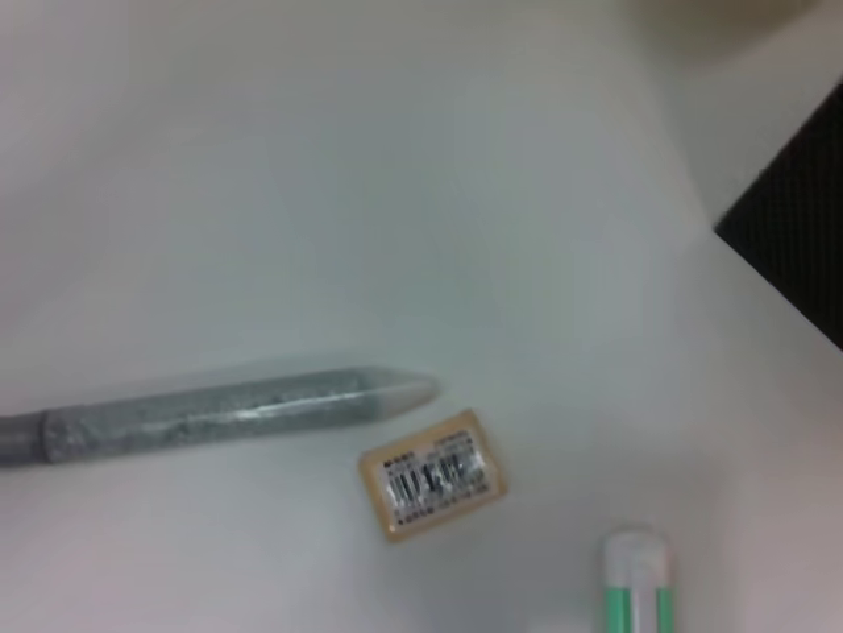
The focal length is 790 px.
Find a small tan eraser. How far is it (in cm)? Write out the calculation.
Position in the image: (428, 478)
Edges: (372, 501), (488, 451)
Size in the image = √((488 − 372)² + (501 − 451)²) = 126 px
True size ≈ 3.1 cm
Depth = focal length × true size ÷ size in the image = 790 × 3.1 ÷ 126 = 19.4 cm
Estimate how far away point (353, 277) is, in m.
0.22
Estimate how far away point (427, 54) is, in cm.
23.5
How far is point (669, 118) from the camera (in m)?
0.23
